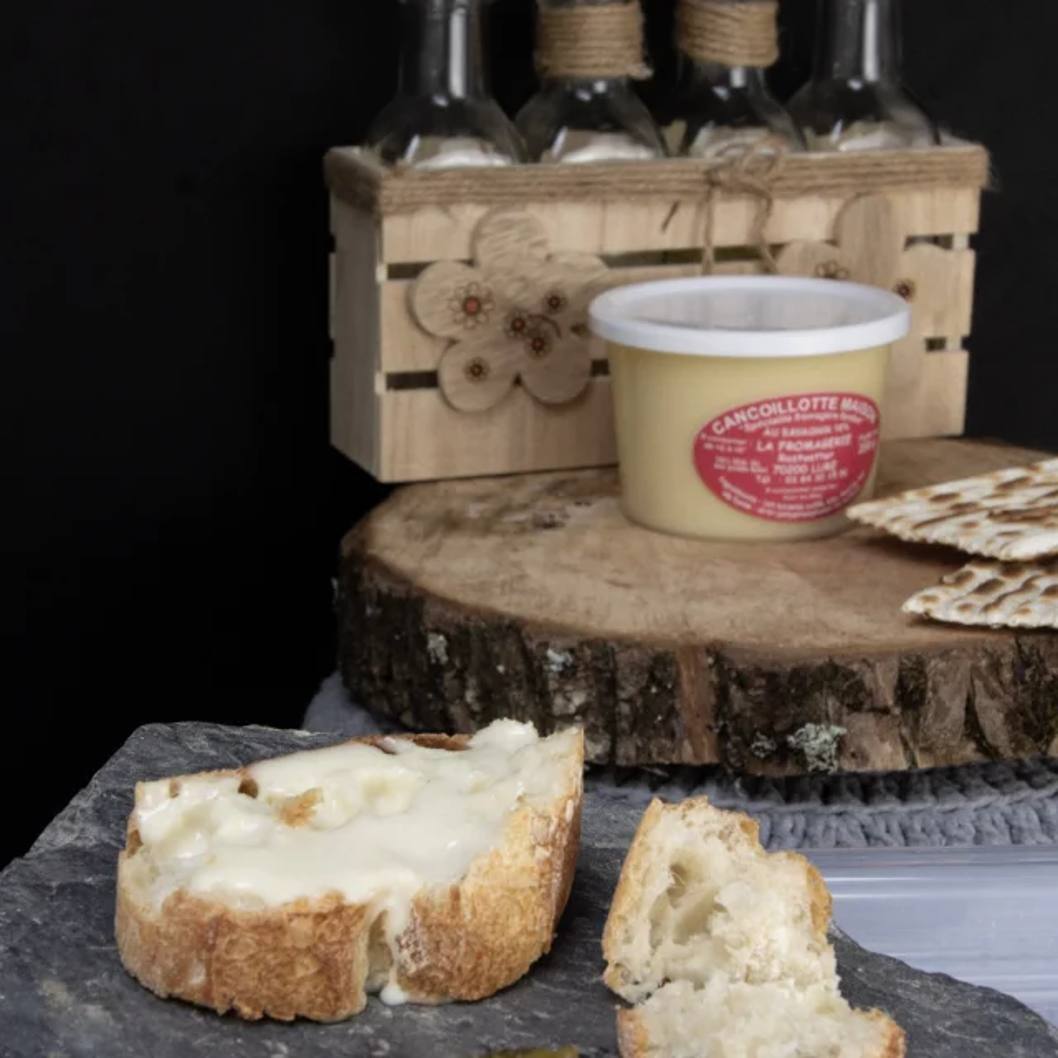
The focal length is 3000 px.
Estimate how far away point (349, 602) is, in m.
0.89
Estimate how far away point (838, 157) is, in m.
0.96
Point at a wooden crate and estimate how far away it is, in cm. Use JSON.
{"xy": [629, 252], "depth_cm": 96.5}
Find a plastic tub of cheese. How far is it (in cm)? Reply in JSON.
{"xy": [746, 402], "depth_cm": 88.4}
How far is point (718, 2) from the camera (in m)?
0.95
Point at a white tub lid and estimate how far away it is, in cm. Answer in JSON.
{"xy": [751, 316], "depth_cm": 94.2}
